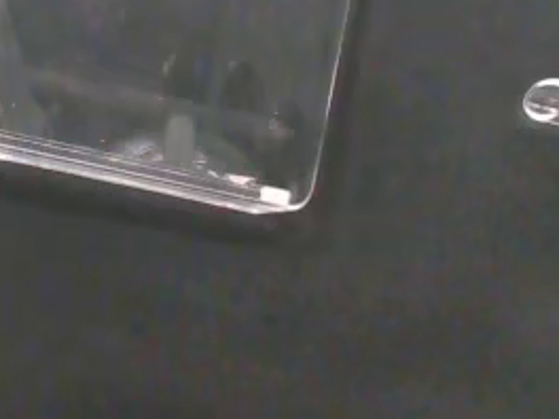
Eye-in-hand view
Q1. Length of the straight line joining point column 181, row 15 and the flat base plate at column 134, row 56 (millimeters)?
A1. I'd say 16 mm.

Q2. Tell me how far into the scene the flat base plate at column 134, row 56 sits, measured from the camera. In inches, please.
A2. Its depth is about 12.7 in.

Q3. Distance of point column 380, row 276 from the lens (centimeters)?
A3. I'd say 31.5 cm.

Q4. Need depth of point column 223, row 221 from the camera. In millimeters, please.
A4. It's roughly 315 mm from the lens.

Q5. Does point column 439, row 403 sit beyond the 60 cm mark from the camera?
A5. No

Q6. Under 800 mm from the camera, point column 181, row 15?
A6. Yes

